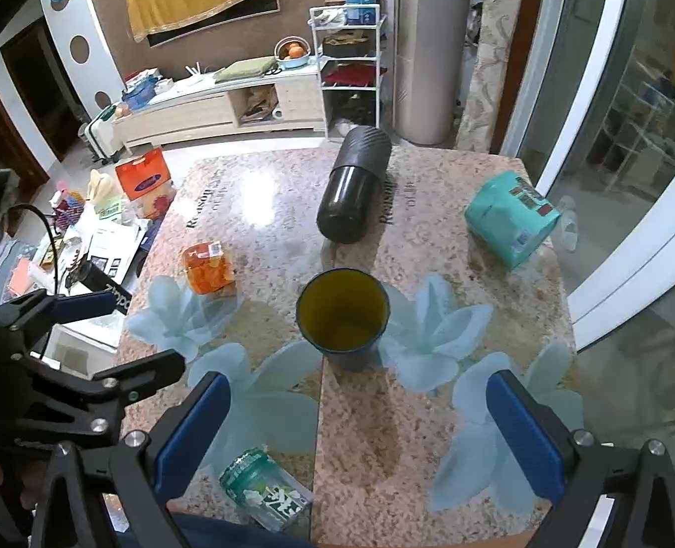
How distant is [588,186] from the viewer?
4.542 ft

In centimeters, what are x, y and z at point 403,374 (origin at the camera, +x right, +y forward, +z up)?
(7.2, 32.2, -11.1)

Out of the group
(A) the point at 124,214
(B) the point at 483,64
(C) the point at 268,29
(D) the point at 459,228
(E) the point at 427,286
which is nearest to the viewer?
(E) the point at 427,286

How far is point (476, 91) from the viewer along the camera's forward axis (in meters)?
1.16

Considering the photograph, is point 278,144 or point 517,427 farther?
point 278,144

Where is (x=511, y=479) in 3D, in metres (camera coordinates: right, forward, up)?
(0.188, 0.240, -0.228)

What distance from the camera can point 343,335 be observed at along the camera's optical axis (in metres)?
0.34

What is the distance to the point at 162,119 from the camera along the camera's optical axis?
1726 mm

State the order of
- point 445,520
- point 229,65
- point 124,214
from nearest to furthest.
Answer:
point 445,520 < point 124,214 < point 229,65

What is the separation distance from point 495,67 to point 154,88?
2.17 m

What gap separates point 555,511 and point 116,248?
1121mm

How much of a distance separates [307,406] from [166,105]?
2.18m

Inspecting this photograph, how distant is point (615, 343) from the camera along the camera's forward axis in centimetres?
91.4

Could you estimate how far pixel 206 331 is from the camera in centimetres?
37.3

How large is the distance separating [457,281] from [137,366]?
356mm

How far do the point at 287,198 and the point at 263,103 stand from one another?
1.74 m

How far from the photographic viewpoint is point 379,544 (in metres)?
0.23

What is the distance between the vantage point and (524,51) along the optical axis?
0.92 meters

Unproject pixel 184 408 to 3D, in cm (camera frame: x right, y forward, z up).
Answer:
(-5.0, 8.3, -4.3)

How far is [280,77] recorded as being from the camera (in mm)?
1446

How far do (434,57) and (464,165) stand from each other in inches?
44.16

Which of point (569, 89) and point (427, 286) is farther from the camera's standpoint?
point (569, 89)
